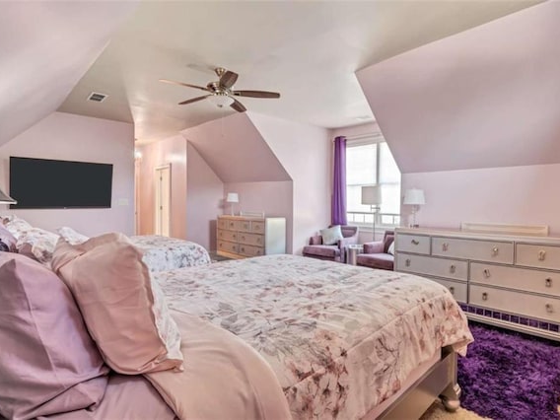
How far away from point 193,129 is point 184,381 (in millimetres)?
6163

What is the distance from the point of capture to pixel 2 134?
11.4ft

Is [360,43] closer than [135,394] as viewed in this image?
No

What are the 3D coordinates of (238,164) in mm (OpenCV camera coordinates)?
(-869, -960, 6683)

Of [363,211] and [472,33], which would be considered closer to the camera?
[472,33]

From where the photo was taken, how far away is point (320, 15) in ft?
7.78

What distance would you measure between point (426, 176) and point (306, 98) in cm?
195

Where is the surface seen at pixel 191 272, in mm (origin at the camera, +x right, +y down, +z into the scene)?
(-615, 439, 2248)

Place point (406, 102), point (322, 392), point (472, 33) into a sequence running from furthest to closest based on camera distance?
point (406, 102) → point (472, 33) → point (322, 392)

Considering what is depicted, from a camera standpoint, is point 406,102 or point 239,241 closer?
point 406,102

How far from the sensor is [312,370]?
109cm

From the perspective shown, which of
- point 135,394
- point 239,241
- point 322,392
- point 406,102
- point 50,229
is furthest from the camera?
point 239,241

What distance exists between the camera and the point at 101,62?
3.28 meters

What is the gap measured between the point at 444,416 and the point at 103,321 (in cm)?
197

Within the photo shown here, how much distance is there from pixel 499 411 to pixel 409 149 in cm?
300

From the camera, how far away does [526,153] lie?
322 cm

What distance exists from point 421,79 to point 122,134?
198 inches

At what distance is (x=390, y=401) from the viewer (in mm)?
1439

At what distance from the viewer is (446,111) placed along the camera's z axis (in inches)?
132

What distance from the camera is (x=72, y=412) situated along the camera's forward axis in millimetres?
793

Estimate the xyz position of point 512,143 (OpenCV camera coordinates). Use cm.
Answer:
(244, -70, 323)

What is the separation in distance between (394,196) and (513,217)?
6.73 ft

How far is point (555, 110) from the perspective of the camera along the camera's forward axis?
9.19 ft
